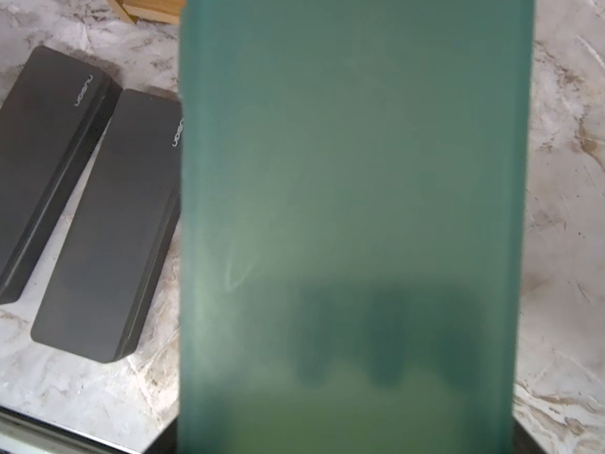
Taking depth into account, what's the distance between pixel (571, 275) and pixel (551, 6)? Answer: about 235 mm
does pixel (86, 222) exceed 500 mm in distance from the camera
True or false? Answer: false
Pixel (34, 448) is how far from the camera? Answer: about 304 mm
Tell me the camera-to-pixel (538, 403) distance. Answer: about 256 mm
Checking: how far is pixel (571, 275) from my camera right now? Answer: about 265 mm
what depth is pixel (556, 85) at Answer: about 287 mm
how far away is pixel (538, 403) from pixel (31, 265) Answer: about 420 mm
